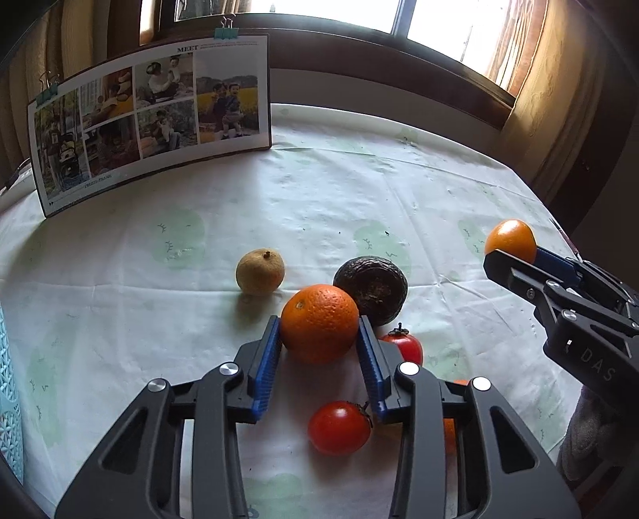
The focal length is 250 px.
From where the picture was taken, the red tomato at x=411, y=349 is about 109 mm away.
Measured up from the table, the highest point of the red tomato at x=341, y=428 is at 21 mm.
